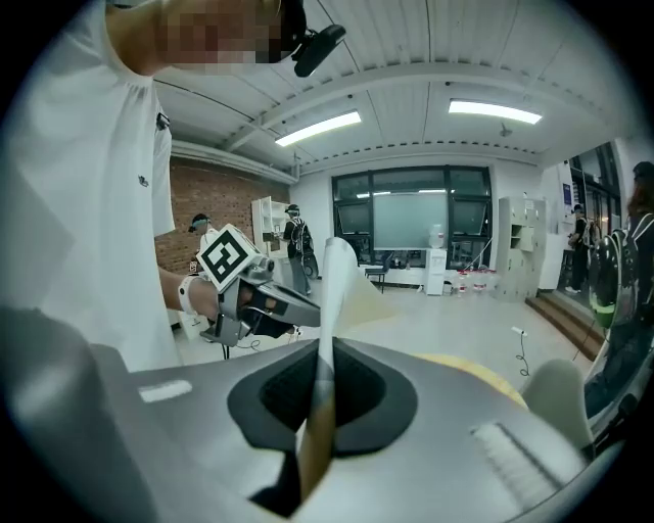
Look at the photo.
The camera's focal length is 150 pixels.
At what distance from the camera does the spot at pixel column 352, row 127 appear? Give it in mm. 1978
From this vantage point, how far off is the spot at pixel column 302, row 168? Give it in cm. 345.9
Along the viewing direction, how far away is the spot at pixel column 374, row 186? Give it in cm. 322.4
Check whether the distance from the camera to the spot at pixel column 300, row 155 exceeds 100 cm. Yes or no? Yes.
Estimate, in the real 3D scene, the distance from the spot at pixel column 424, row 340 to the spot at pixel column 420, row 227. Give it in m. 2.410
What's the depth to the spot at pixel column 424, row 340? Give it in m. 1.446
